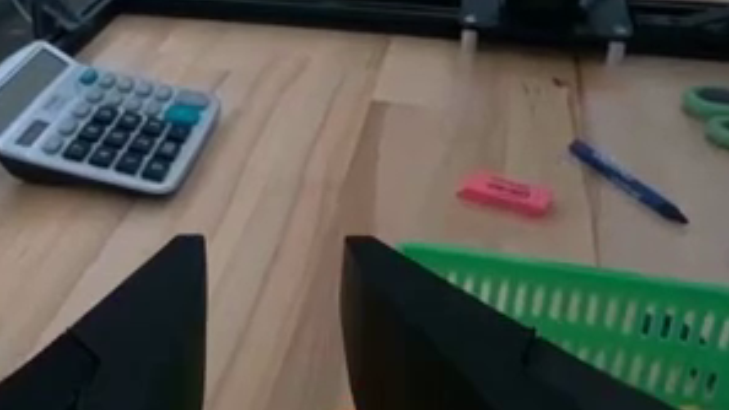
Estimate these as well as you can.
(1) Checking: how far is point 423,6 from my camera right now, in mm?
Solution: It's 666 millimetres away.
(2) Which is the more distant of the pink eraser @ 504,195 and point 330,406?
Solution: Looks like the pink eraser @ 504,195.
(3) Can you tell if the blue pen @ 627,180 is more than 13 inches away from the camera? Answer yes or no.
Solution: yes
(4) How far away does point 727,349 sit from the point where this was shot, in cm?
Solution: I'd say 34.4 centimetres.
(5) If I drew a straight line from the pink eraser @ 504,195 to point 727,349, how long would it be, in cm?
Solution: Around 15.6 centimetres, point to point.
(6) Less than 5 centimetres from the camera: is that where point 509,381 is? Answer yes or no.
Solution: no
